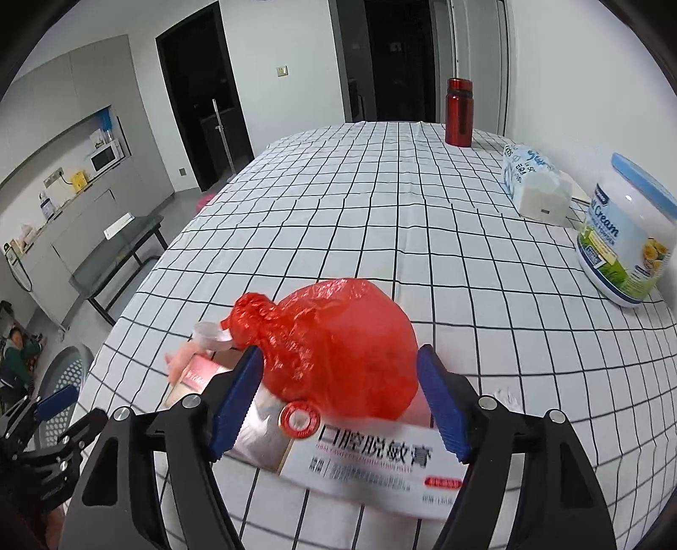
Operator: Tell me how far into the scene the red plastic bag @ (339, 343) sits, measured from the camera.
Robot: 11.7 centimetres
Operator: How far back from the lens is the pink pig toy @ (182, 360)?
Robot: 17.7 centimetres
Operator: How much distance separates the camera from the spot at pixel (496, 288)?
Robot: 23.0 centimetres
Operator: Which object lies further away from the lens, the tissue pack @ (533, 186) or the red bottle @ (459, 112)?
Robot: the red bottle
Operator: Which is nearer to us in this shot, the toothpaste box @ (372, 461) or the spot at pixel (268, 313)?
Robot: the toothpaste box @ (372, 461)
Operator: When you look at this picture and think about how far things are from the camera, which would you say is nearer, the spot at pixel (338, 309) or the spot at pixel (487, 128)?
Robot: the spot at pixel (338, 309)
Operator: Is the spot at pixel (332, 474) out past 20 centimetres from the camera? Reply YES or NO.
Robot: NO
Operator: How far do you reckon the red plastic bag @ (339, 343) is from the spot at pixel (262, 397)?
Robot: 7.3 centimetres
